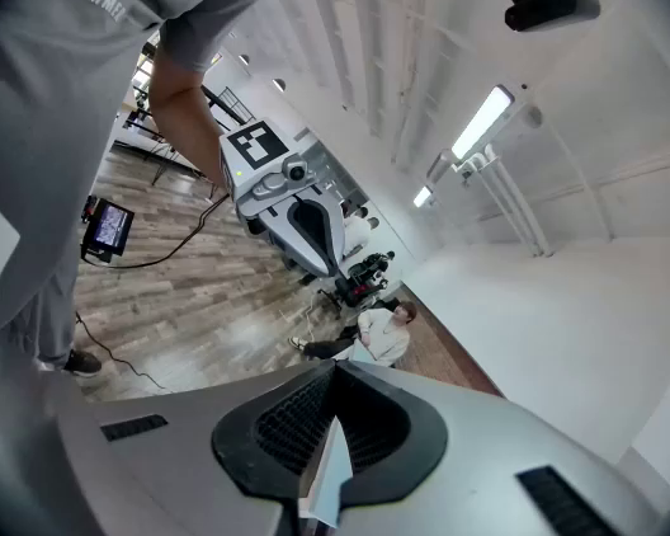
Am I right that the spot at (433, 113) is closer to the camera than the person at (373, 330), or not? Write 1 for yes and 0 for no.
0
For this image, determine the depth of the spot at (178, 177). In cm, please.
Roughly 187.1 centimetres
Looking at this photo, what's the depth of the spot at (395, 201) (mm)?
Roughly 5360 millimetres
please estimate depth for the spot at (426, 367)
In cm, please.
Roughly 174.5 centimetres
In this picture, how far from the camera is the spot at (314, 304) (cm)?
Roughly 308.1 centimetres
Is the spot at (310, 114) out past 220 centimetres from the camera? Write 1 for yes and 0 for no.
1
